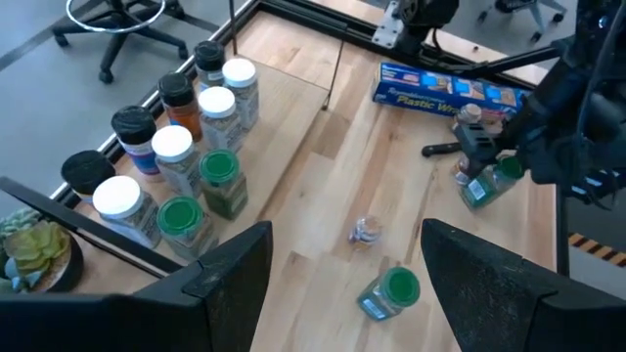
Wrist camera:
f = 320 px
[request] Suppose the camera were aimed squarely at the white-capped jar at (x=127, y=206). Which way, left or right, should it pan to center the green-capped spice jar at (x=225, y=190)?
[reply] Right.
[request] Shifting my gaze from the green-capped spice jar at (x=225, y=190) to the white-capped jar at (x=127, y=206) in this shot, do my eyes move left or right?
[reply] Left.
